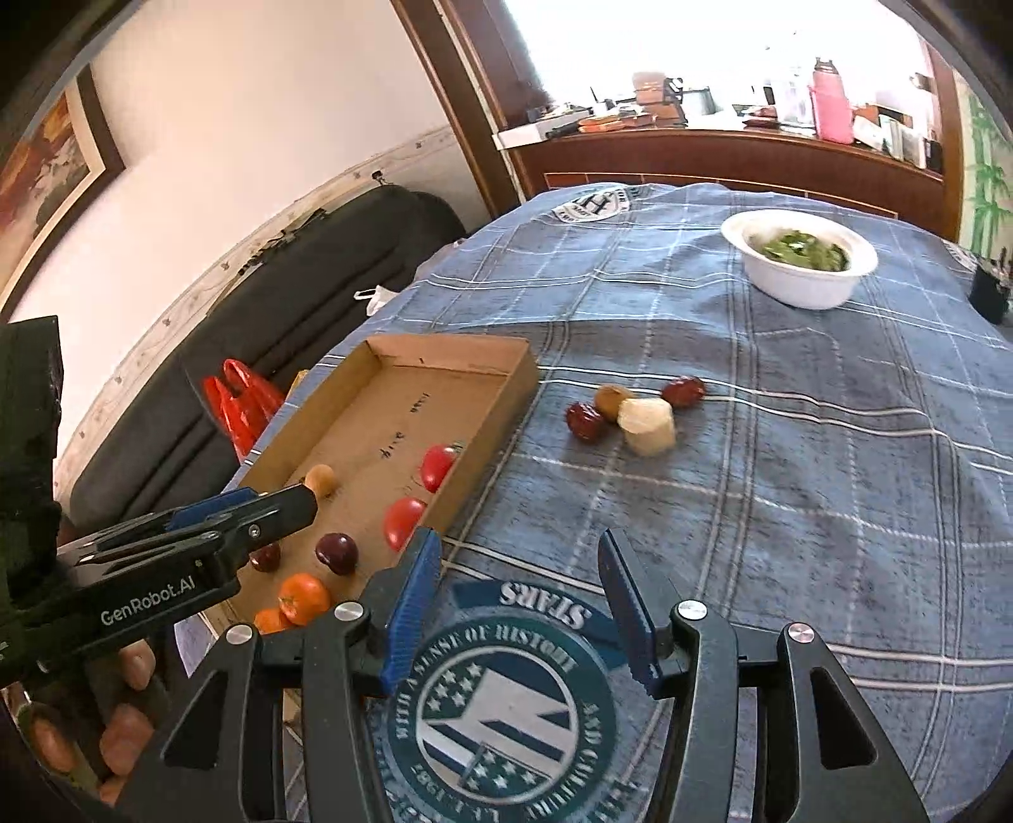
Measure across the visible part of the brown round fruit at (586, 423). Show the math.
Real size ≈ 2.8 cm
Opposite edges: (569, 406), (600, 437)
Apparent size = √((600 − 569)² + (437 − 406)²) = 44 px
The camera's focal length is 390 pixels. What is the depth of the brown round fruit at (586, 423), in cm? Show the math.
Depth = focal length × real size / apparent size = 390 × 2.8 / 44 = 24.8 cm
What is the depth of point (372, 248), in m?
1.099
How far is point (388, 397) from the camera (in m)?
0.352
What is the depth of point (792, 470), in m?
0.182
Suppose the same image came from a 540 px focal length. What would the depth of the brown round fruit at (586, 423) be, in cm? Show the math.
Depth = focal length × real size / apparent size = 540 × 2.8 / 44 = 34.4 cm
